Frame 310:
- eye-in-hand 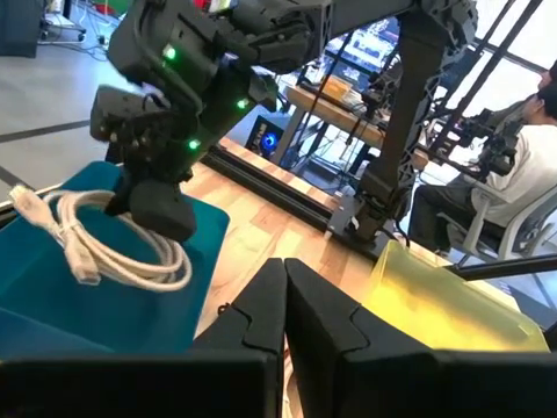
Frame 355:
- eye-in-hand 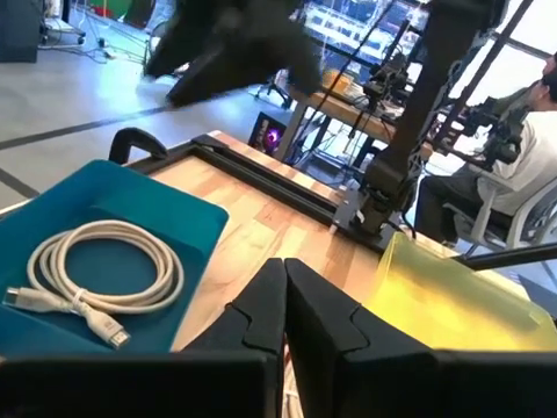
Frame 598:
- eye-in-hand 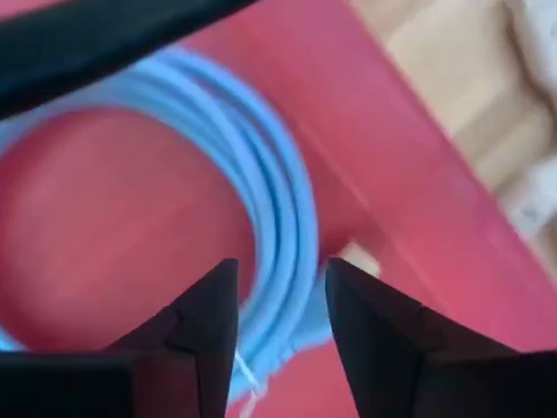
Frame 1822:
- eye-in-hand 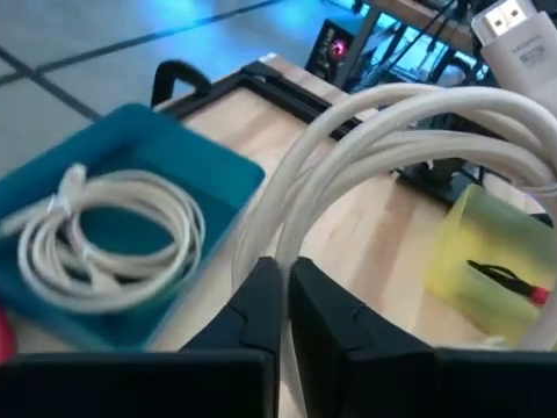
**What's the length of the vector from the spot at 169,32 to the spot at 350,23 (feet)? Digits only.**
4.4

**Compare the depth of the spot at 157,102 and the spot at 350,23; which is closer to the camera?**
spot at 157,102

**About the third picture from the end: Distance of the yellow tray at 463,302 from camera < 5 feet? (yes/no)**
Yes.

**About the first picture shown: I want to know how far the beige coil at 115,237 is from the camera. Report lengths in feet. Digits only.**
1.5

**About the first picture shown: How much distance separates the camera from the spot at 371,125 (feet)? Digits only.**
6.4

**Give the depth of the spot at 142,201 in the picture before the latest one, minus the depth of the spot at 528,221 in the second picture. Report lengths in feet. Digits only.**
-6.9

